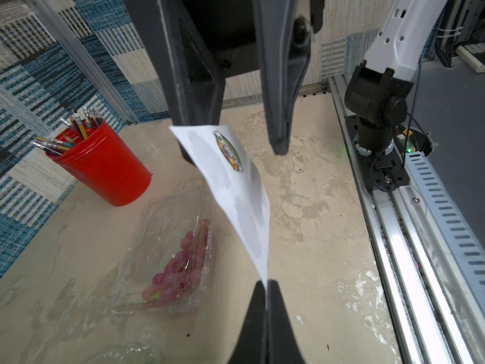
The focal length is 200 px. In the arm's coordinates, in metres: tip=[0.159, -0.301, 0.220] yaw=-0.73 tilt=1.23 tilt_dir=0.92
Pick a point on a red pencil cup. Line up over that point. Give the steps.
Red pencil cup: pixel (100, 161)
Where the gripper would land: (269, 291)
Gap right in the image ≈ -0.351 m
Gap up in the image ≈ 0.260 m
Image right, in the arm's axes = (cos(yaw), sin(yaw)) = (cos(-0.73), sin(-0.73)) = (0.745, -0.667)
Image up, in the arm's axes = (-sin(yaw), cos(yaw)) = (0.667, 0.745)
Move = gap right · image right + gap up · image up = -0.351 · (0.745, -0.667) + 0.260 · (0.667, 0.745) = (-0.088, 0.428) m
Target = tip + move = (0.159, -0.301) + (-0.088, 0.428) = (0.071, 0.127) m
Length of the move = √((-0.088)² + 0.428²) = 0.437 m
Lined up already (within 0.02 m)? 0.437 ≥ 0.02, so no
